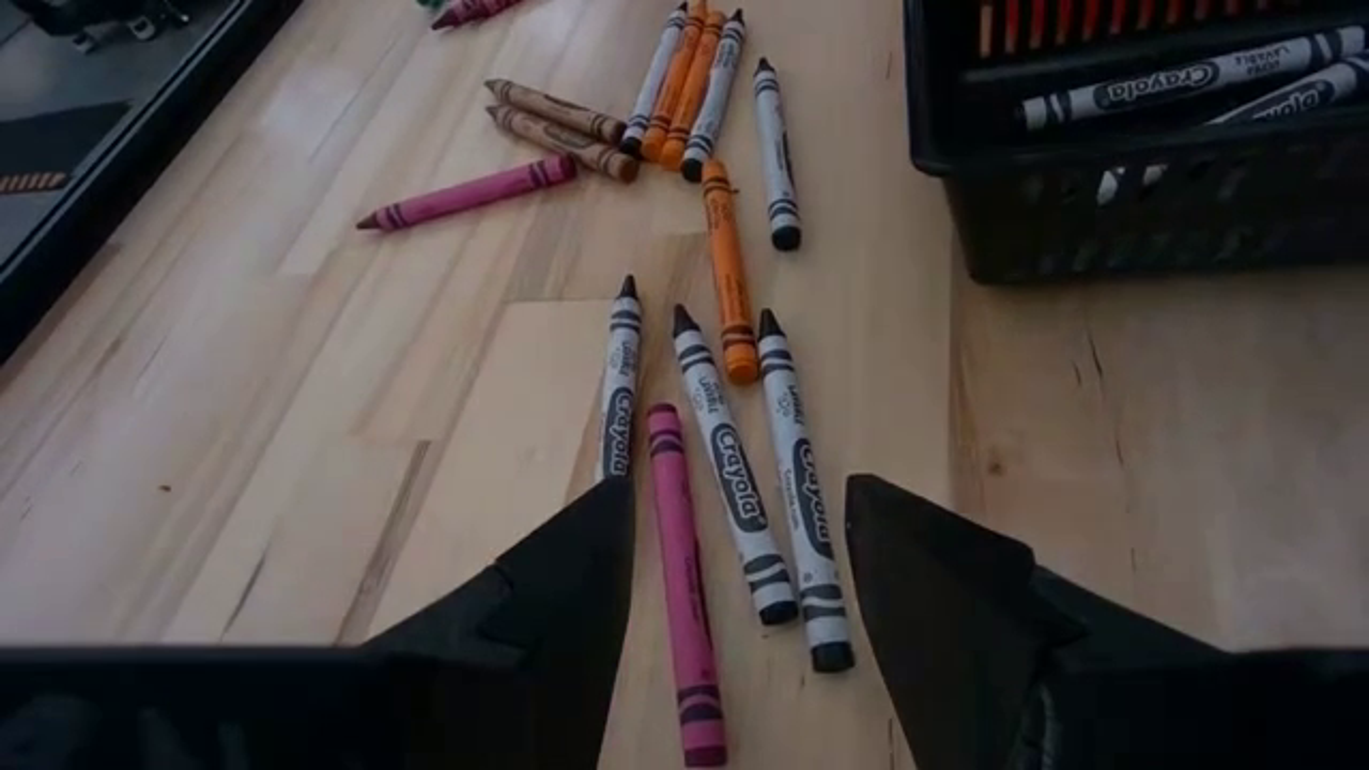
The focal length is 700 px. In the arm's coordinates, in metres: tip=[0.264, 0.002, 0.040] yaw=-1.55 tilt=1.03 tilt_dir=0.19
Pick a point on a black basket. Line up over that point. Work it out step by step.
Black basket: at (1256, 202)
Going straight down, the gripper lands at: (794, 606)
Error right in the picture ≈ 0.100 m
Error up in the picture ≈ 0.058 m
Picture right, in the arm's axes = (cos(yaw), sin(yaw)) = (cos(-1.55), sin(-1.55)) = (0.021, -1.000)
Picture up, in the arm's axes = (-sin(yaw), cos(yaw)) = (1.000, 0.021)
Move = error right × picture right + error up × picture up = 0.100 × (0.021, -1.000) + 0.058 × (1.000, 0.021) = (0.060, -0.099) m
New position = tip + move = (0.264, 0.002) + (0.060, -0.099) = (0.324, -0.097) m
Length of the move = √(0.060² + (-0.099)²) = 0.116 m
Lined up already (within 0.02 m)? 0.116 ≥ 0.02, so no
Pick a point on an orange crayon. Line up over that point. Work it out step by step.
Orange crayon: at (724, 242)
Going straight down, the gripper lands at: (794, 606)
Error right in the picture ≈ -0.010 m
Error up in the picture ≈ 0.106 m
Picture right, in the arm's axes = (cos(yaw), sin(yaw)) = (cos(-1.55), sin(-1.55)) = (0.021, -1.000)
Picture up, in the arm's axes = (-sin(yaw), cos(yaw)) = (1.000, 0.021)
Move = error right × picture right + error up × picture up = -0.010 × (0.021, -1.000) + 0.106 × (1.000, 0.021) = (0.106, 0.012) m
New position = tip + move = (0.264, 0.002) + (0.106, 0.012) = (0.370, 0.014) m
Length of the move = √(0.106² + 0.012²) = 0.107 m
Lined up already (within 0.02 m)? 0.107 ≥ 0.02, so no
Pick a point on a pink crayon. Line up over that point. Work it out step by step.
Pink crayon: at (548, 172)
Going straight down, the gripper lands at: (794, 606)
Error right in the picture ≈ -0.073 m
Error up in the picture ≈ 0.162 m
Picture right, in the arm's axes = (cos(yaw), sin(yaw)) = (cos(-1.55), sin(-1.55)) = (0.021, -1.000)
Picture up, in the arm's axes = (-sin(yaw), cos(yaw)) = (1.000, 0.021)
Move = error right × picture right + error up × picture up = -0.073 × (0.021, -1.000) + 0.162 × (1.000, 0.021) = (0.160, 0.076) m
New position = tip + move = (0.264, 0.002) + (0.160, 0.076) = (0.424, 0.078) m
Length of the move = √(0.160² + 0.076²) = 0.177 m
Lined up already (within 0.02 m)? 0.177 ≥ 0.02, so no
